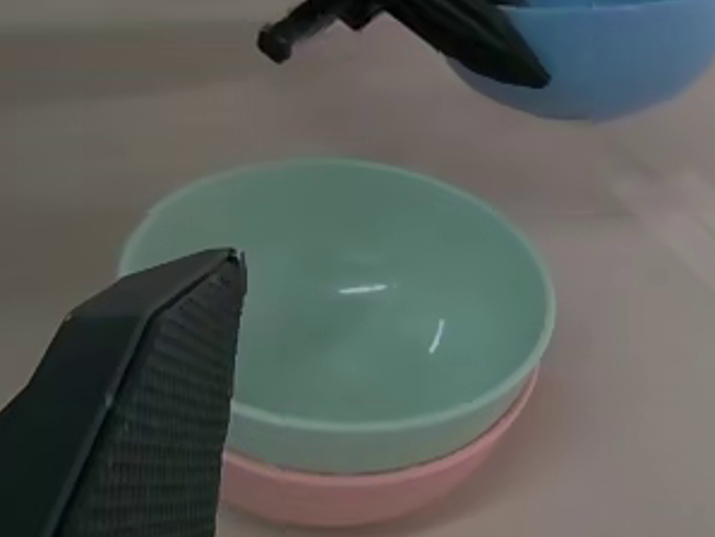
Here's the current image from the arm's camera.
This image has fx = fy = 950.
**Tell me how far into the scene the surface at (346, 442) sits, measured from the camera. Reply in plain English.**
The surface at (346, 442) appears at a camera distance of 25.8 cm.

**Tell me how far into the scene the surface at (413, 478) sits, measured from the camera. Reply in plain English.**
The surface at (413, 478) appears at a camera distance of 27.9 cm.

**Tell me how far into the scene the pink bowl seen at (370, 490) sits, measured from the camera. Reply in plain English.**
The pink bowl seen at (370, 490) appears at a camera distance of 27.8 cm.

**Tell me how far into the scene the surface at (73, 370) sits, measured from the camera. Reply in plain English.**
The surface at (73, 370) appears at a camera distance of 7.4 cm.

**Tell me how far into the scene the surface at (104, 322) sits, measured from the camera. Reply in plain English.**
The surface at (104, 322) appears at a camera distance of 8.0 cm.

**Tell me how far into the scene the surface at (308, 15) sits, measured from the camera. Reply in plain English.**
The surface at (308, 15) appears at a camera distance of 36.1 cm.

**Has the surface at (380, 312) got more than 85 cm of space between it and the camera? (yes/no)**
No.

